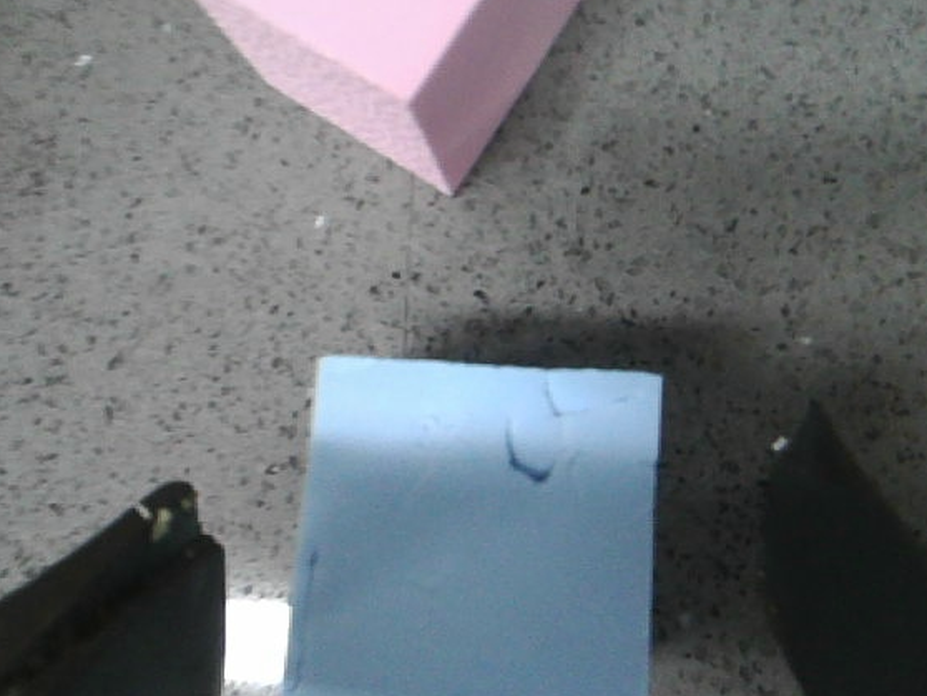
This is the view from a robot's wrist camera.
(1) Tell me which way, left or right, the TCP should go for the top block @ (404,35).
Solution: left
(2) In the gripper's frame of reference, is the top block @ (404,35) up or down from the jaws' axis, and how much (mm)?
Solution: up by 65
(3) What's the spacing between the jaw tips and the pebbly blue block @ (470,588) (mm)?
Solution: 22
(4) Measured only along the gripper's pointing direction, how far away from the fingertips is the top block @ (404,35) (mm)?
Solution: 61
